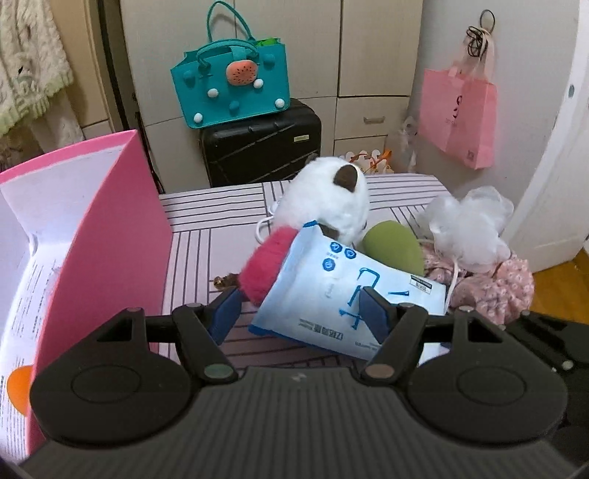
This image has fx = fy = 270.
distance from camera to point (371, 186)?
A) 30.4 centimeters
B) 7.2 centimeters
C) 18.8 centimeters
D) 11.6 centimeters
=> A) 30.4 centimeters
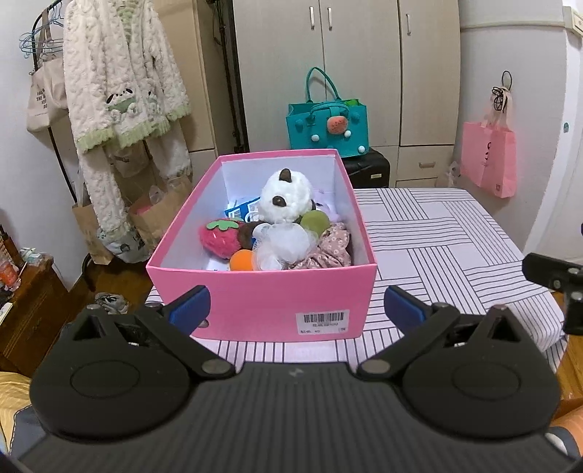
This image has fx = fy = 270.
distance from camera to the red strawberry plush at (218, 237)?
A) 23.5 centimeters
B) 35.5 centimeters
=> B) 35.5 centimeters
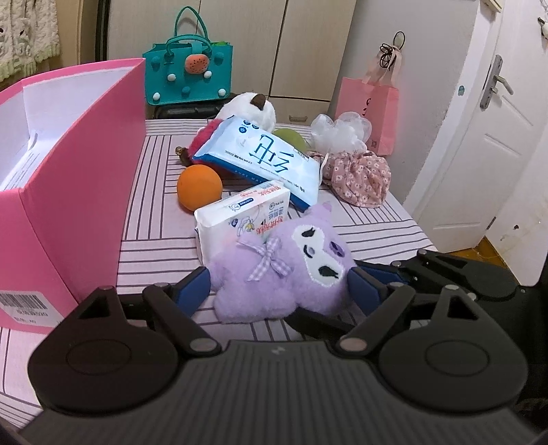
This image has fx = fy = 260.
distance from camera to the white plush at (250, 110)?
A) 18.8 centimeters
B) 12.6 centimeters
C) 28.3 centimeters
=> C) 28.3 centimeters
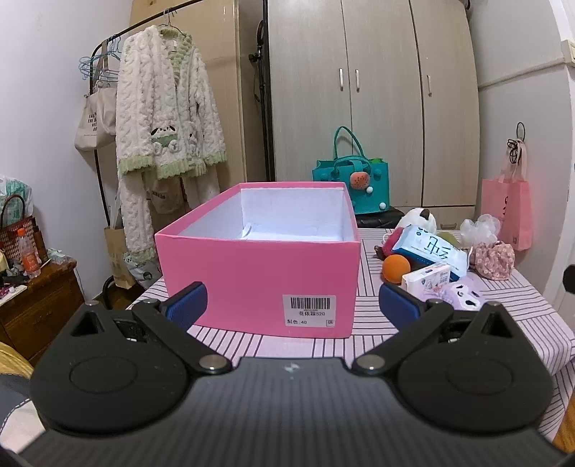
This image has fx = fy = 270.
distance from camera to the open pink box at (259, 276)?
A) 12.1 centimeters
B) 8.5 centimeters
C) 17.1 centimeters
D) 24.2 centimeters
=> D) 24.2 centimeters
